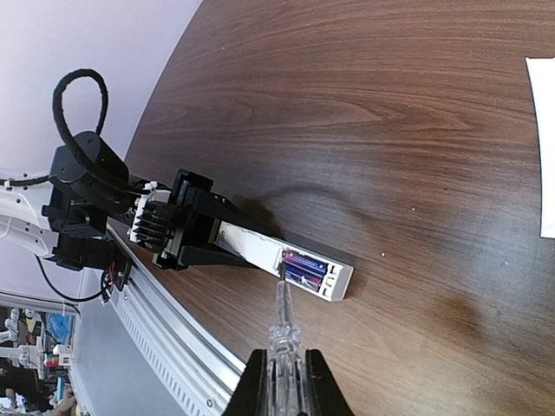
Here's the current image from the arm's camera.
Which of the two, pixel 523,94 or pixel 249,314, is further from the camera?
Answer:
pixel 249,314
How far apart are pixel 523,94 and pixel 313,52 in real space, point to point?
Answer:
24.4 cm
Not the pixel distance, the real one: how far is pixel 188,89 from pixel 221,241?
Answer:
36.2 cm
